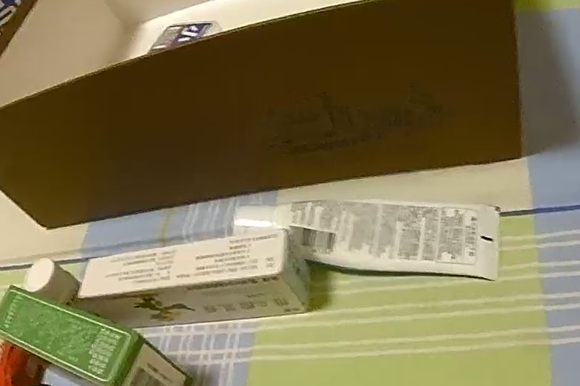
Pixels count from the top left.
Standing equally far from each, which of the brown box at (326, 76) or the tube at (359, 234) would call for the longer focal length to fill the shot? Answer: The tube
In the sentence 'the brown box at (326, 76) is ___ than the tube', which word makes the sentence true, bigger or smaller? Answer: Bigger
